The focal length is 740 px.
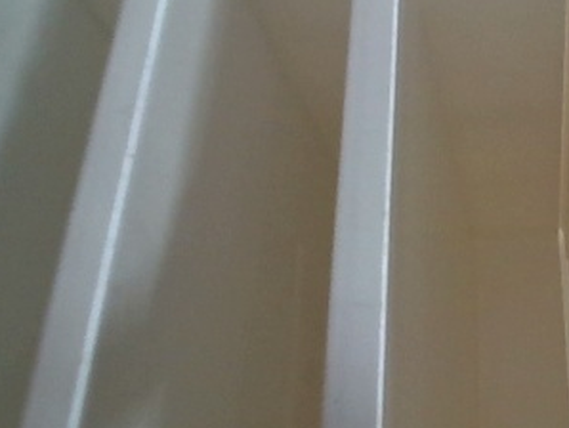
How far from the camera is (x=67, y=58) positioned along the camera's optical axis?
0.276m

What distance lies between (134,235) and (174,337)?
32 millimetres

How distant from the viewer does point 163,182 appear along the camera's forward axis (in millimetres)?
206

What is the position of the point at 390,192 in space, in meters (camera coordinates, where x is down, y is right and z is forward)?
(-0.005, 0.025, 0.170)

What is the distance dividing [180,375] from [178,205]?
0.152ft

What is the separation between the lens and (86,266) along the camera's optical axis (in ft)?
0.592

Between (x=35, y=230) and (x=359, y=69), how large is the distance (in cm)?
12.9

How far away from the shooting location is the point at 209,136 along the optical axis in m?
0.234

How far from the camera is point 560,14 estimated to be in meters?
0.255

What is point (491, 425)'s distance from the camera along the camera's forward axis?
387 mm

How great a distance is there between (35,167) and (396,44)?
13.3 cm

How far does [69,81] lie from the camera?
0.277m

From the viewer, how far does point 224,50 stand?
0.247m

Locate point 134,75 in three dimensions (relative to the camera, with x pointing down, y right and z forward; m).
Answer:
(-0.036, -0.038, 0.202)

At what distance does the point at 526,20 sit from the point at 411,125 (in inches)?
3.39

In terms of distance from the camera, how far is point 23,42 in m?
0.256

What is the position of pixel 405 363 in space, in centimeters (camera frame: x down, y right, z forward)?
(3.7, 3.0, 17.9)
